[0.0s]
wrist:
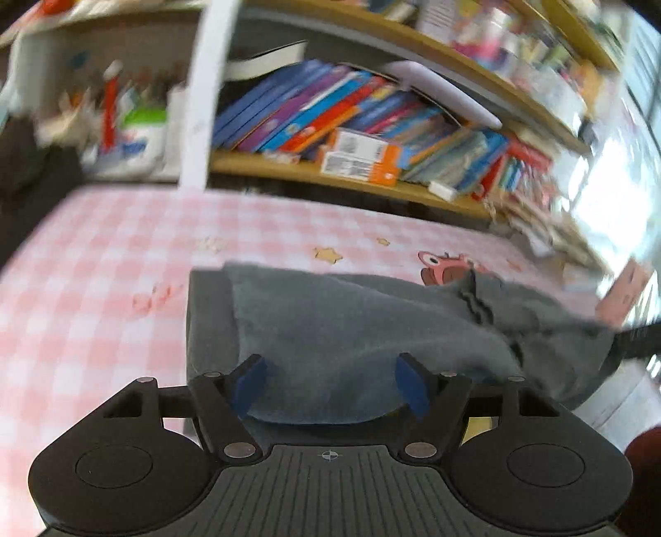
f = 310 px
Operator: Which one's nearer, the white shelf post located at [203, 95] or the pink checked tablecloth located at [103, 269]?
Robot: pink checked tablecloth
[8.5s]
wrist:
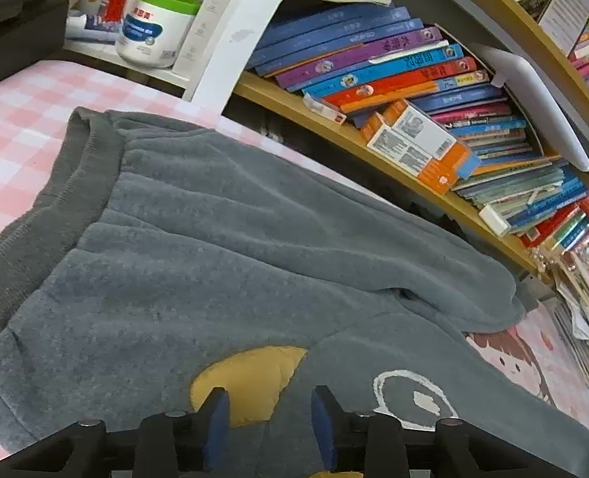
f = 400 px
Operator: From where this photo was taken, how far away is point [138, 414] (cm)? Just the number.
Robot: 14.3
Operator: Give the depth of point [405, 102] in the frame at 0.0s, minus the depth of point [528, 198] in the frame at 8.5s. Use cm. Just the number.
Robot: -12.8
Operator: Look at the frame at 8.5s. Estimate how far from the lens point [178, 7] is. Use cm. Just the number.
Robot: 41.1
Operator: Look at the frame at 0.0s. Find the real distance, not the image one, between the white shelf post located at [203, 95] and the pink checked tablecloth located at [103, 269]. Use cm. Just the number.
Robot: 26.4
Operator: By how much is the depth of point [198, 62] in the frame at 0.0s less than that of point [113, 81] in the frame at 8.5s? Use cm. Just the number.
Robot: 7.7
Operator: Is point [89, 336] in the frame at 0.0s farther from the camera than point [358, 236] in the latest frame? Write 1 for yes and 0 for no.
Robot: 0
